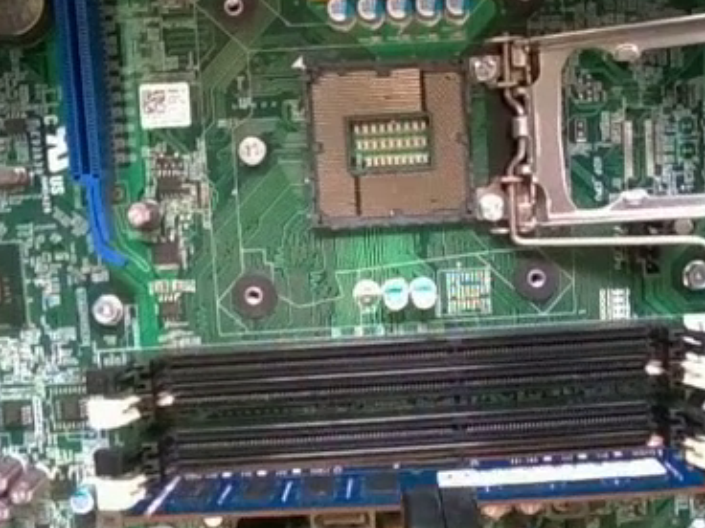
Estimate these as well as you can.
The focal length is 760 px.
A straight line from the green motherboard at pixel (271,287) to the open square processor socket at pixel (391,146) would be 4.9 centimeters long.
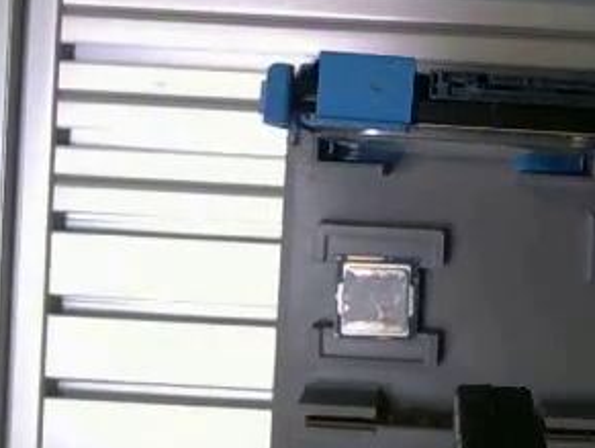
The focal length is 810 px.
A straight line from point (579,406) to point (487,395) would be 23.4 centimeters long.
